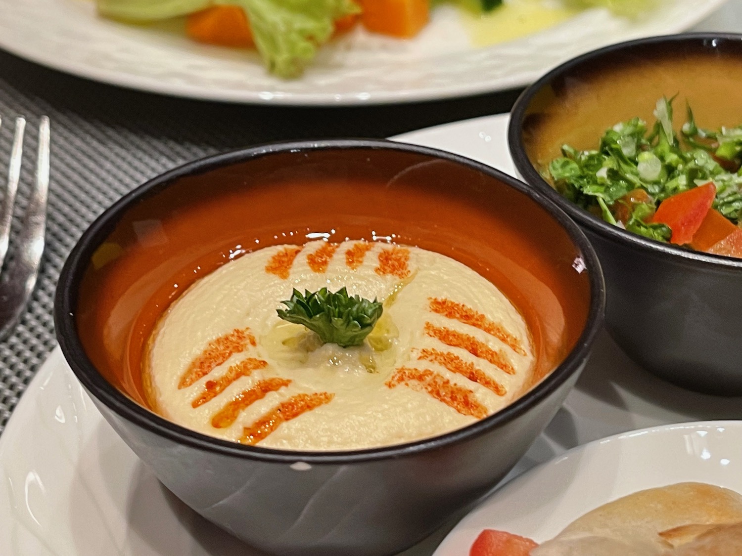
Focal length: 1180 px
Which one is closer to the lens, the orange carrot slice seen at x=220, y=26 or the diced red tomato seen at x=685, y=212, in this image? Return JSON.
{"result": "diced red tomato"}
How wide is the diced red tomato seen at x=685, y=212, so I know how far to open the claw? (Unit: centimeters) Return JSON.
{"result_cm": 1.0}
How long is it, the green leafy garnish seen at x=333, y=315? (Unit: centimeters) Return JSON.
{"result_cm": 2.1}
The orange carrot slice seen at x=220, y=26 and the green leafy garnish seen at x=333, y=315: distance? (Unit: centimeters) Return JSON.
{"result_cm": 23.6}
